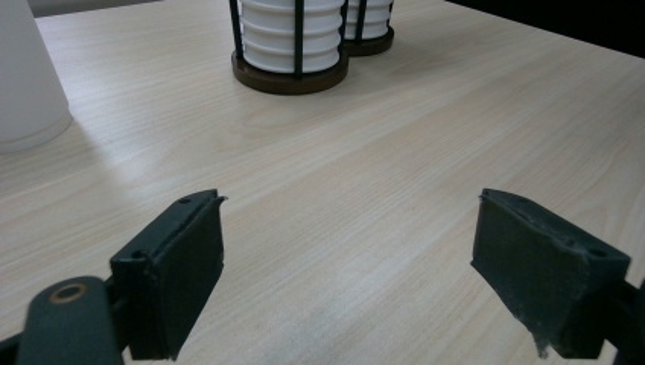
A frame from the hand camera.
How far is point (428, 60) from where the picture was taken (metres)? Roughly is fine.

0.34 m.

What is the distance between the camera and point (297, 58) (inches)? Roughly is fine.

10 in.

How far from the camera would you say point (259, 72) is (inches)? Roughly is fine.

11 in.

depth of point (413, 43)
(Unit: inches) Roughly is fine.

15 in.

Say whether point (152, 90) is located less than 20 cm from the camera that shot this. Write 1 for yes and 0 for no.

0

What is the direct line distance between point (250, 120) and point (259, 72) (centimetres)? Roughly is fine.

5 cm.

